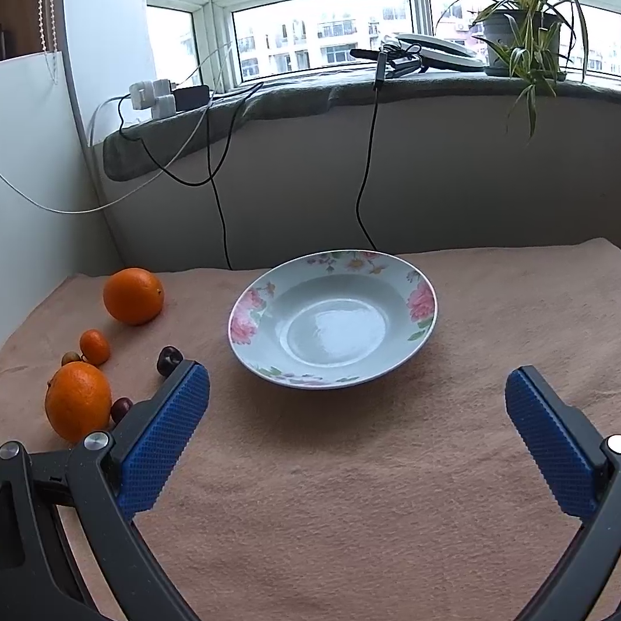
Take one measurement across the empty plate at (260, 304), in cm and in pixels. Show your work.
True size ≈ 17.7 cm
Opposite edges: (227, 330), (438, 310)
Size in pixels = √((438 − 227)² + (330 − 310)²) = 212 px
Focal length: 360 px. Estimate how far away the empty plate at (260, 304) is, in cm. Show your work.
Distance = focal length × true size ÷ size in pixels = 360 × 17.7 ÷ 212 = 30.1 cm
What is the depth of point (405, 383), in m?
0.258
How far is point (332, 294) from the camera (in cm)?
35.3
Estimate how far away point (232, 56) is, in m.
1.074
